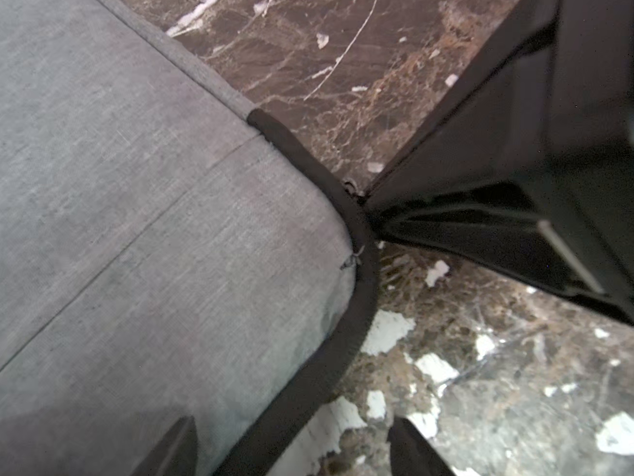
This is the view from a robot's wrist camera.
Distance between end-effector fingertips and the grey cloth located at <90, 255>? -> Approximately 83 mm
